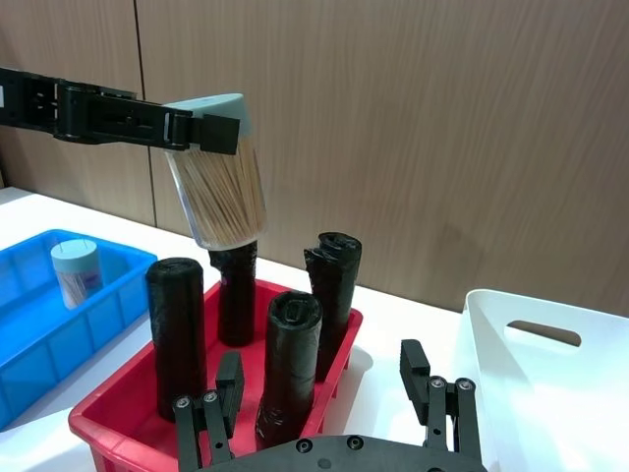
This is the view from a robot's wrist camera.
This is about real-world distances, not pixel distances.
The estimated distance from the spot at pixel [504, 144] to the spot at pixel [514, 265] is 16.7 cm.
The estimated distance from the spot at pixel [569, 247] to the spot at pixel [100, 242] is 61.7 cm.
The estimated distance from the spot at pixel [407, 216] to the spot at pixel [31, 302] is 51.9 cm.
The photo places the spot at pixel [407, 216] at a depth of 55.4 cm.
From the lens, the spot at pixel [504, 144] is about 47.3 cm away.
The camera sees the spot at pixel [514, 265] at a depth of 52.6 cm.
The spot at pixel [100, 242] appears at a camera distance of 52.2 cm.
